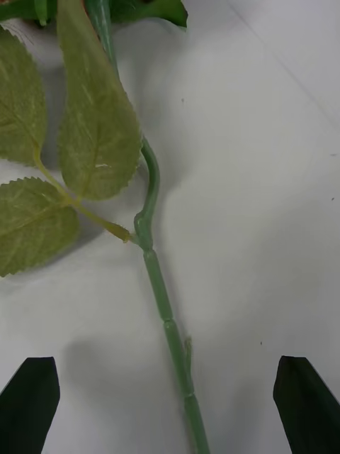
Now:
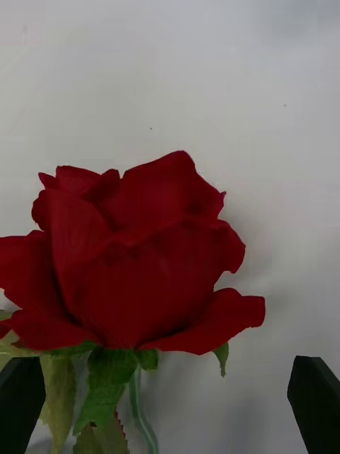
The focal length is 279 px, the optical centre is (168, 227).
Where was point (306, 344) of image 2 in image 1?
[215, 381]
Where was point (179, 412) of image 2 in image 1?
out of view
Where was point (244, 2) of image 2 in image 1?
out of view
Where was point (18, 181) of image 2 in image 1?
out of view
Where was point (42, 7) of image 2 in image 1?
out of view
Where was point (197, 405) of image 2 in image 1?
out of view
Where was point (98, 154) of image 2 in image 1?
out of view
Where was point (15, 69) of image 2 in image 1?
out of view
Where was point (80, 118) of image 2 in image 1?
out of view
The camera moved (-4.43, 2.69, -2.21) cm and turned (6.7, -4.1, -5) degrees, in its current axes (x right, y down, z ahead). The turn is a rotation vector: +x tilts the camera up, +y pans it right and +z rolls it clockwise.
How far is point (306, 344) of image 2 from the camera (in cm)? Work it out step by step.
Match in image 1: (215, 381)
Lens distortion: small
Corrected for the turn = (215, 381) rotated by (-6.7, 4.1, 5) degrees = (224, 434)
Disparity in y = 434 - 344 = 90 px
Pixels from centre = 434 - 227 = 207 px
Depth = (focal length * move down - pixels from centre * move ahead) / disparity = (279 * 2.69 - 207 * (-2.21)) / 90 = (750.51 - (-457.47)) / 90 = 1207.98 / 90 = 13.4 cm
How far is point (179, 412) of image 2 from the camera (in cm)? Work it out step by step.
Match in image 1: out of view, so can't triangulate
Estimated depth ~ 12.9 cm
